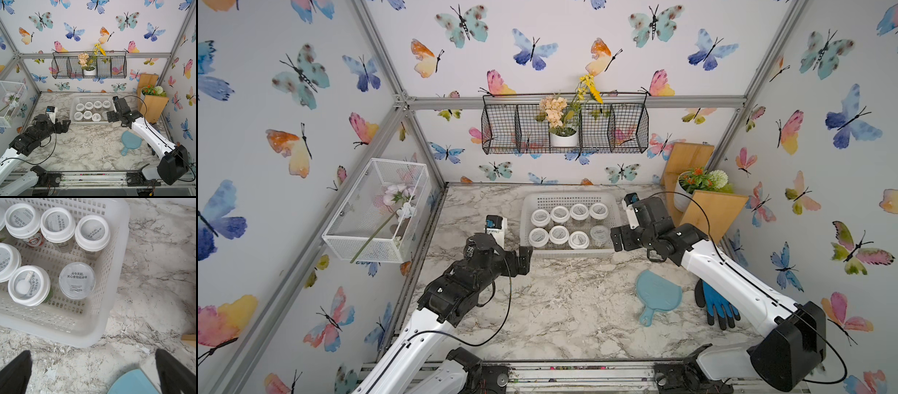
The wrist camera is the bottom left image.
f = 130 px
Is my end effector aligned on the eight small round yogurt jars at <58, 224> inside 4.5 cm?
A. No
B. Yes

A.

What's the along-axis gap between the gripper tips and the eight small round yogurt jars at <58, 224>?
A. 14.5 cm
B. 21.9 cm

B.

